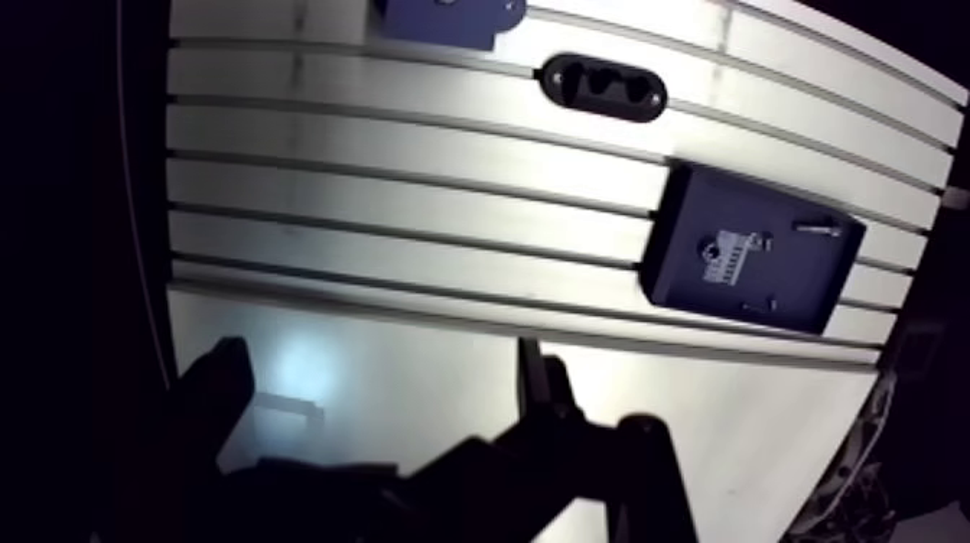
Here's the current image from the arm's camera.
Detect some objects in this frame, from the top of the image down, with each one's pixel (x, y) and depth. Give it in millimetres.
black oval holder: [615, 90]; 383 mm
black oval holder: [732, 246]; 472 mm

